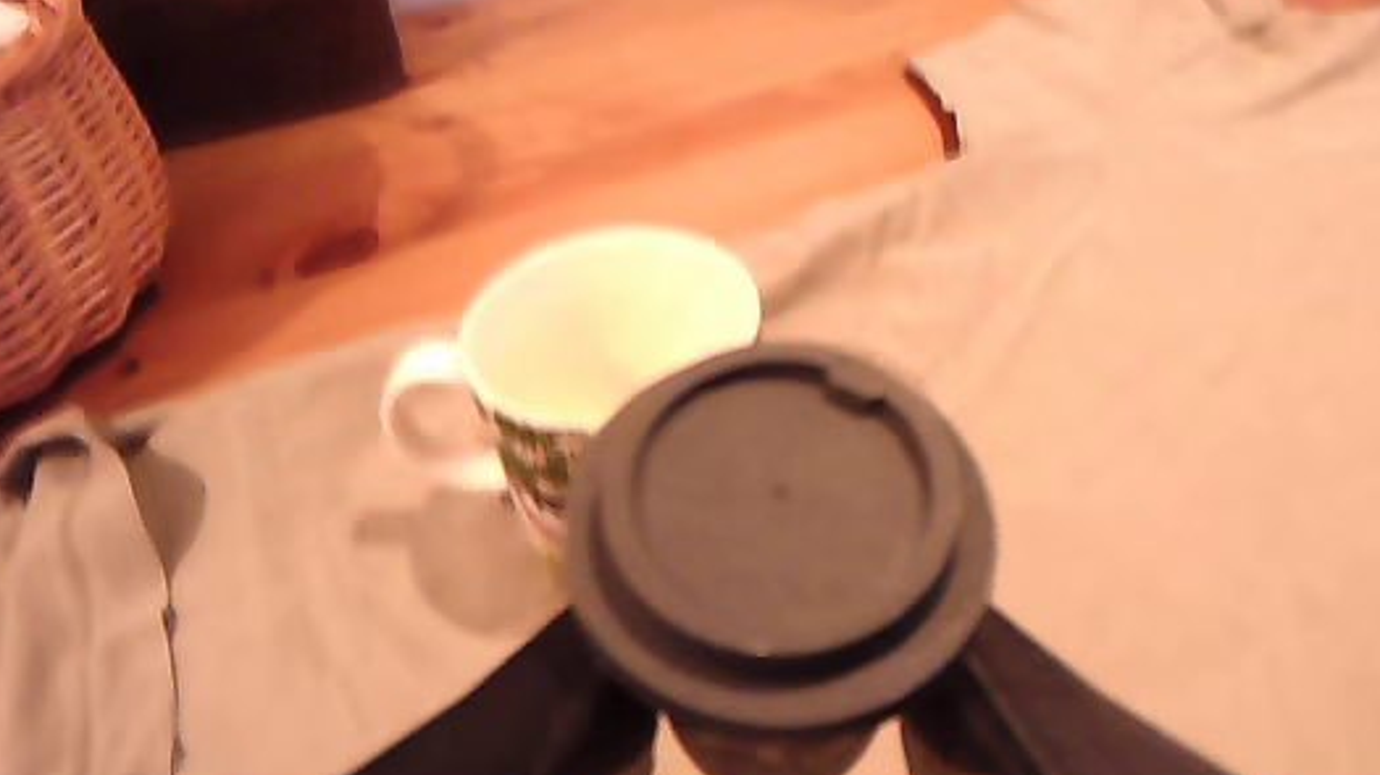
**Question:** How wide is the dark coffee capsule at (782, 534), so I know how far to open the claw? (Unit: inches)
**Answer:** Best guess: 1.4 in.

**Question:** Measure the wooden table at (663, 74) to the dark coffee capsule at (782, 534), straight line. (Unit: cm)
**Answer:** About 51.9 cm apart.

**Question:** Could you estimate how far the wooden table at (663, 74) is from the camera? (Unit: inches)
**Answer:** Roughly 23.4 in from the viewpoint.

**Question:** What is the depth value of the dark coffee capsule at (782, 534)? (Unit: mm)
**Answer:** Roughly 95 mm.

